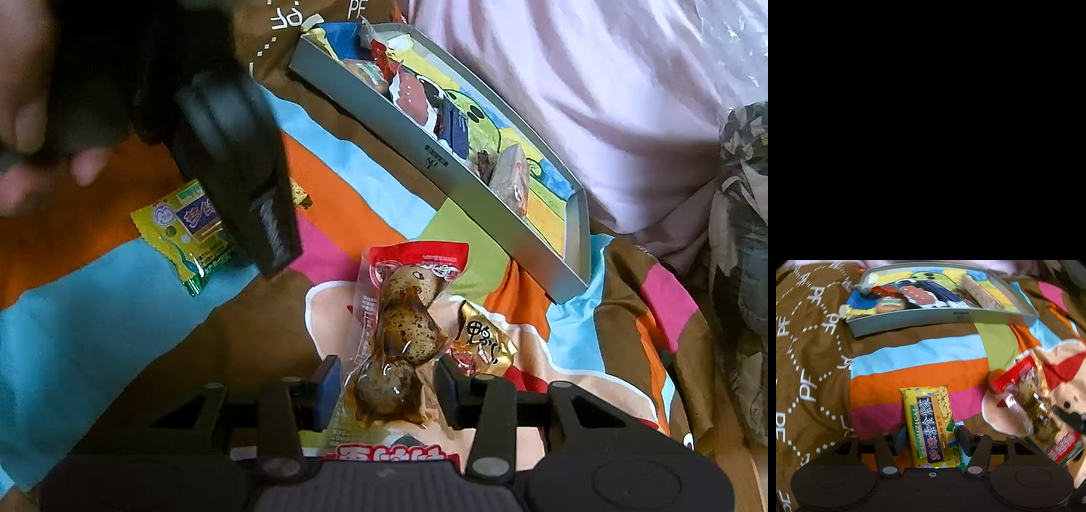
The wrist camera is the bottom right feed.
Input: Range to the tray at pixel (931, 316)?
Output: 191 millimetres
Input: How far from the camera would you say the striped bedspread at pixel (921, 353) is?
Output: 191 millimetres
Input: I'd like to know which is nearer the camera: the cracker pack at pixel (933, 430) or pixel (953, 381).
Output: the cracker pack at pixel (933, 430)
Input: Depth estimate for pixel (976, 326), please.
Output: 215 millimetres
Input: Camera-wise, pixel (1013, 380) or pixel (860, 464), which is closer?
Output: pixel (860, 464)
